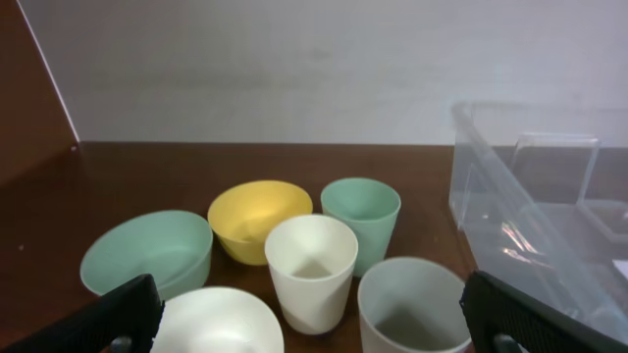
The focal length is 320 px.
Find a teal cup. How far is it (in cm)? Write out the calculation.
Location: (360, 201)
Endpoints: (348, 179), (385, 252)
Size in pixels = sqrt((385 - 348)^2 + (252 - 179)^2) = 82 px
Actual size ≈ 8.6 cm
Distance from the camera = focal length * actual size / size in pixels = 320 * 8.6 / 82 = 33.6 cm
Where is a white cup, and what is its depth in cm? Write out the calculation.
Location: (310, 248)
Endpoints: (302, 216), (333, 327)
Size in pixels = sqrt((333 - 302)^2 + (327 - 216)^2) = 115 px
Actual size ≈ 10.0 cm
Distance from the camera = focal length * actual size / size in pixels = 320 * 10.0 / 115 = 27.8 cm
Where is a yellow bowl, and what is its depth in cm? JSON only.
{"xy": [258, 204], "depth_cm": 42.4}
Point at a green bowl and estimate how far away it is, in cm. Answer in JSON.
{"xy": [158, 245], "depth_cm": 36.7}
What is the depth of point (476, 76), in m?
0.55
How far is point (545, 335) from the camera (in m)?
0.06
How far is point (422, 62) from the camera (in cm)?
55.0
